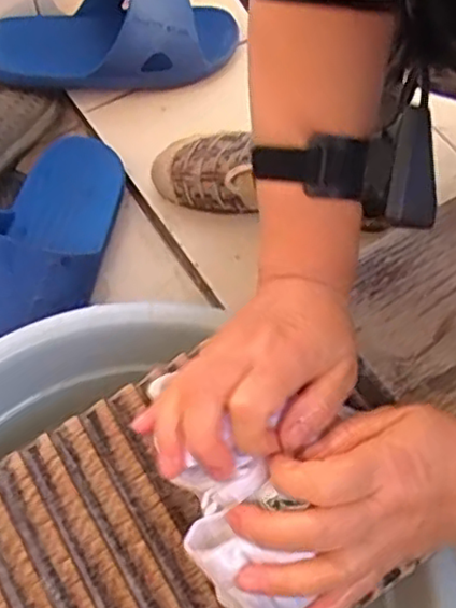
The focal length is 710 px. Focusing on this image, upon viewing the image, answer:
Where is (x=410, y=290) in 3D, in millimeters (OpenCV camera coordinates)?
(127, -10, 500)

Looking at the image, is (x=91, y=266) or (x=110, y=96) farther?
(x=110, y=96)

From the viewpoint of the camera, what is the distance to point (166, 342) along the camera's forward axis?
0.532 m

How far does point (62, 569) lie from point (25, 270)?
0.251 m

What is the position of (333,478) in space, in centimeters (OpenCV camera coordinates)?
(4.9, 8.1, 33.5)

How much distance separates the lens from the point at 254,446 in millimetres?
351

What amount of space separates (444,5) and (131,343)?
1.049 feet

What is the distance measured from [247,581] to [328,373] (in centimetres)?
11.1

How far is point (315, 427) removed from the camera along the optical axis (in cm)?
37.1

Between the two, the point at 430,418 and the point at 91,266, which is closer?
the point at 430,418

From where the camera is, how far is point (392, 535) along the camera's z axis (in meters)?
0.349

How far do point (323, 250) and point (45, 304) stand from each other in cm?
26.8

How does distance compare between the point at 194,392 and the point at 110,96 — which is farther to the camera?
the point at 110,96

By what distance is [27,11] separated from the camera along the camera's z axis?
2.484 feet

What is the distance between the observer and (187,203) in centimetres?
66.8

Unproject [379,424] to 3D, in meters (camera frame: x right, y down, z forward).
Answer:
(0.078, 0.062, 0.371)

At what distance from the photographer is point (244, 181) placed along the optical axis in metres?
0.634

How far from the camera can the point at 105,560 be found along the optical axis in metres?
0.405

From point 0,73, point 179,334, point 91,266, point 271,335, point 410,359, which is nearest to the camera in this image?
point 271,335

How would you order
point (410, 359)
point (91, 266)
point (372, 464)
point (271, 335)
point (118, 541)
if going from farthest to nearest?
point (91, 266)
point (410, 359)
point (118, 541)
point (271, 335)
point (372, 464)

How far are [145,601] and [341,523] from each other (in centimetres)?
13.6

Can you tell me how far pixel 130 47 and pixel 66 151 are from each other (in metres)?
0.133

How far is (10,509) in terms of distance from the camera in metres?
0.416
